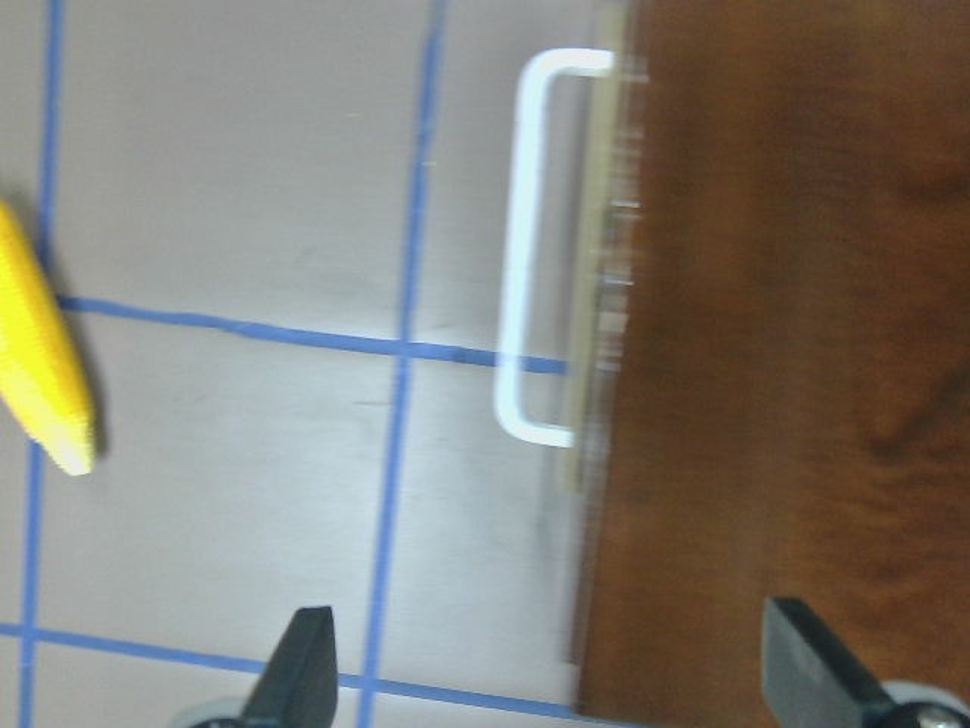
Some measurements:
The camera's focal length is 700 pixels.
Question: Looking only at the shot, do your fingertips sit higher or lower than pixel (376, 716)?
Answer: higher

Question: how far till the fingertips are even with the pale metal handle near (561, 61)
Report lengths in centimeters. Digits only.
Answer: 30.8

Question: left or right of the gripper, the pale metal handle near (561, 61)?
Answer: right

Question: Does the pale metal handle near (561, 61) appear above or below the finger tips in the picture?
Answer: above

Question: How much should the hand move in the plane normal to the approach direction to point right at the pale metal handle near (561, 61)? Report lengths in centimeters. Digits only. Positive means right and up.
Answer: (3.1, 21.6)

